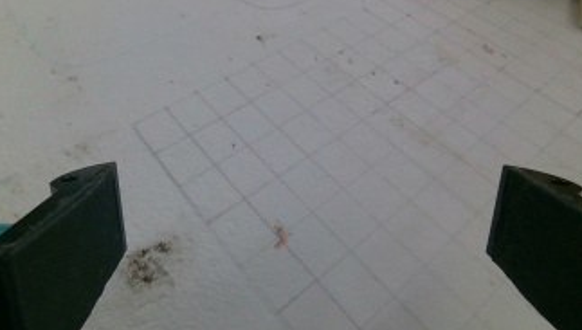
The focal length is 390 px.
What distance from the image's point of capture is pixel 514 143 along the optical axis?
210 millimetres

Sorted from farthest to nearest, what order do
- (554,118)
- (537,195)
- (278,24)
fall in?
(278,24) → (554,118) → (537,195)

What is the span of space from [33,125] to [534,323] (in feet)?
0.794

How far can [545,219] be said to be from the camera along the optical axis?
0.084 meters

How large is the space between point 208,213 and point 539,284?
124mm

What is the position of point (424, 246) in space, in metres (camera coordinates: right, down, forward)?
(0.056, 0.034, 0.170)

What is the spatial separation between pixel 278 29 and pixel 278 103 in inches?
2.68

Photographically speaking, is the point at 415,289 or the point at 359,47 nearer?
the point at 415,289

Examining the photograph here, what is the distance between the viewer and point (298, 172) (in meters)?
0.188

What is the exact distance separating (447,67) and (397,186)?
0.329ft

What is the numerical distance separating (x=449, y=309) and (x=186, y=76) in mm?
175

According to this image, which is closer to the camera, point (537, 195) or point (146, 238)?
point (537, 195)

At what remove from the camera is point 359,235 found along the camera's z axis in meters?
0.171

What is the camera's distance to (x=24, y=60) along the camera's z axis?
0.724ft

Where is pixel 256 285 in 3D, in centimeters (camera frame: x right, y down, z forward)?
(-1.4, 4.7, 15.4)

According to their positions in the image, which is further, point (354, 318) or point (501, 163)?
point (501, 163)

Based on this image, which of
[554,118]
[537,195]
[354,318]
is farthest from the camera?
[554,118]

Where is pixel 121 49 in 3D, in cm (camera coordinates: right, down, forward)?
(-10.4, -7.1, 23.2)

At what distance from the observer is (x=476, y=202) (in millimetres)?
186

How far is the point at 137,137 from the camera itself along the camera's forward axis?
0.193 meters

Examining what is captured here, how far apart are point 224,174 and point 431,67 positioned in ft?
0.477

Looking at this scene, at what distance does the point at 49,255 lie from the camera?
0.211 feet

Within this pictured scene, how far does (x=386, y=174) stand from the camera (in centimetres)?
19.1
